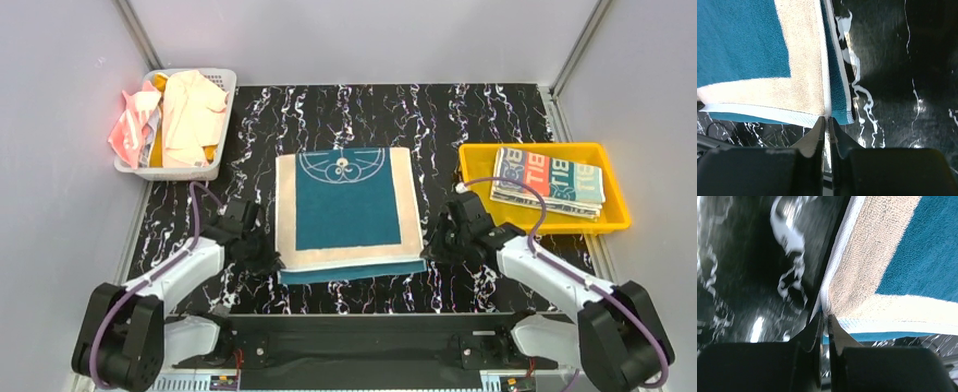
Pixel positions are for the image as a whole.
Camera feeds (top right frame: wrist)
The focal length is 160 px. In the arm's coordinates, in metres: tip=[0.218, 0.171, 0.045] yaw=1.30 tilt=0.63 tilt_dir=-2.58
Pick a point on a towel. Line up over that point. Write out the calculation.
Towel: at (758, 49)
Spot straight below the gripper: (837, 109)
Error right in the picture: about -0.106 m
Error up in the picture: about 0.055 m
Picture right, in the arm's axes = (cos(yaw), sin(yaw)) = (cos(1.30), sin(1.30)) = (0.267, 0.964)
Picture up, in the arm's axes = (-sin(yaw), cos(yaw)) = (-0.964, 0.267)
Move = error right * picture right + error up * picture up = -0.106 * (0.267, 0.964) + 0.055 * (-0.964, 0.267) = (-0.081, -0.087) m
New position = tip + move = (0.218, 0.171) + (-0.081, -0.087) = (0.137, 0.084) m
Distance to move = sqrt((-0.081)^2 + (-0.087)^2) = 0.119 m
Already lined up (within 0.02 m)? 0.119 >= 0.02, so no
